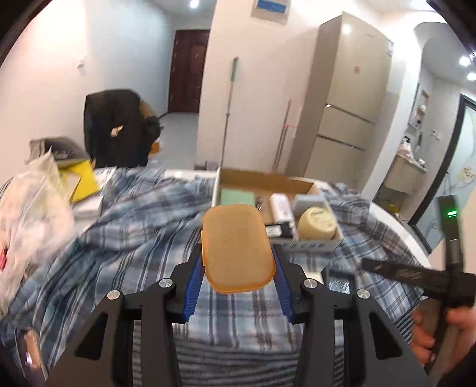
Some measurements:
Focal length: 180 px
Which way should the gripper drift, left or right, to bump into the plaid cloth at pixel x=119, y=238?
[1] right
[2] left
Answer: 2
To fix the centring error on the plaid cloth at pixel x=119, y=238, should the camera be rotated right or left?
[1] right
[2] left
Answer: 2
